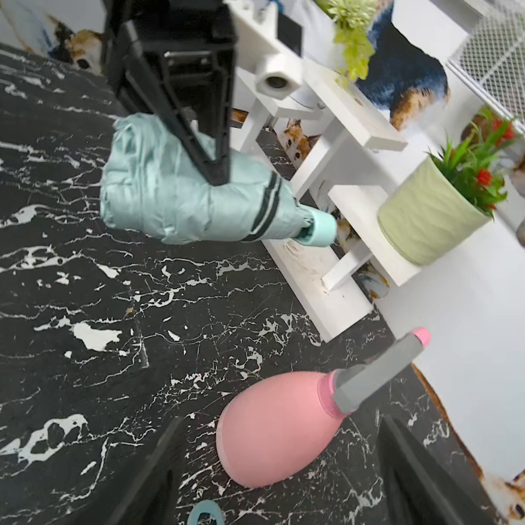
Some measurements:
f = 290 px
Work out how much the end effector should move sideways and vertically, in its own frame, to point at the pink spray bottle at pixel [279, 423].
Left 0.4 cm and down 11.8 cm
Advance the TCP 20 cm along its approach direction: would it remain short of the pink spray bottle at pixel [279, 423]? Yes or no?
No
